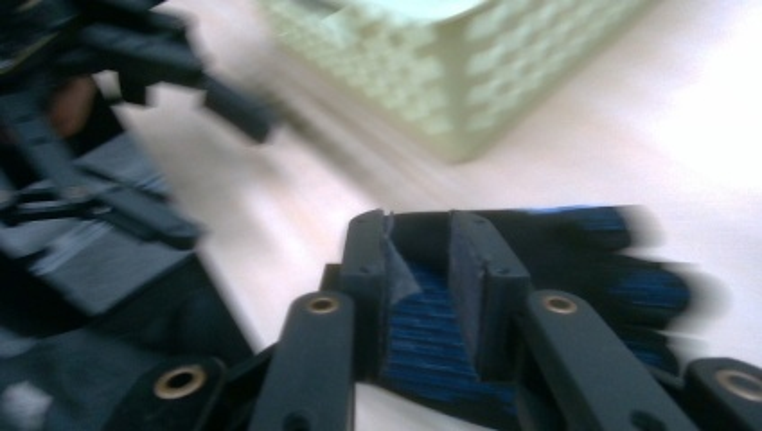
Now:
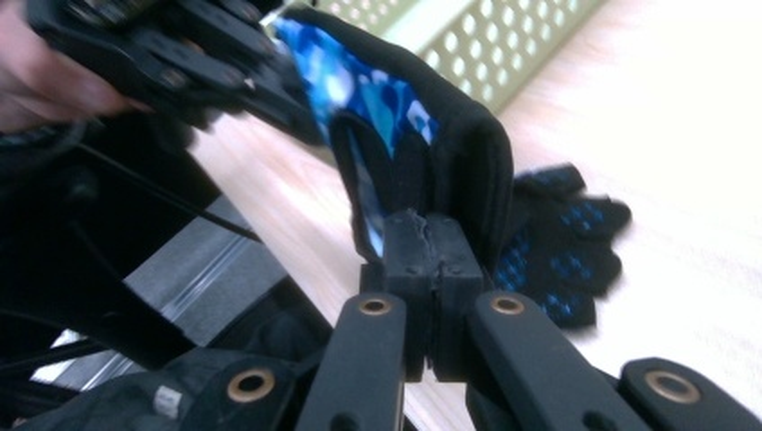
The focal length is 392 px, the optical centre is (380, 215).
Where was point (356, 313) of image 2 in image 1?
on the gripper
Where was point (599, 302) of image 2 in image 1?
hidden
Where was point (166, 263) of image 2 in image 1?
hidden
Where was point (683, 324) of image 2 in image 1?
out of view
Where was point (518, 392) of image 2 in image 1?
on the gripper
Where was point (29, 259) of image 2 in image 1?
out of view
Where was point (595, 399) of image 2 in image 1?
on the gripper
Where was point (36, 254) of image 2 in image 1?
out of view
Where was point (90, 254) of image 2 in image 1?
out of view
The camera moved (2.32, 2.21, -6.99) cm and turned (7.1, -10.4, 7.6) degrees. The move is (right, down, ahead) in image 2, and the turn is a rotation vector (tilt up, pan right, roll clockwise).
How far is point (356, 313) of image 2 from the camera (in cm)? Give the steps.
Match in image 1: it moves with the camera, so can't triangulate
Estimated depth ≈ 6.8 cm
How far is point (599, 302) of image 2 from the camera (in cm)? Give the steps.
Match in image 1: hidden, so can't triangulate
Estimated depth ≈ 16.8 cm
